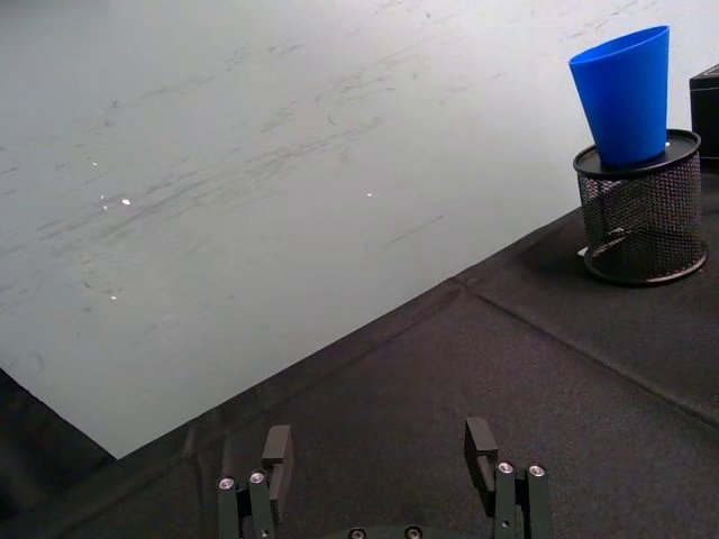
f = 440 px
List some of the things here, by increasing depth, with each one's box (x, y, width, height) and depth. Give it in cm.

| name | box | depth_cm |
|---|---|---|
| blue plastic cup | [570, 26, 100, 140] | 29.6 |
| black mesh pen holder | [574, 129, 133, 156] | 33.0 |

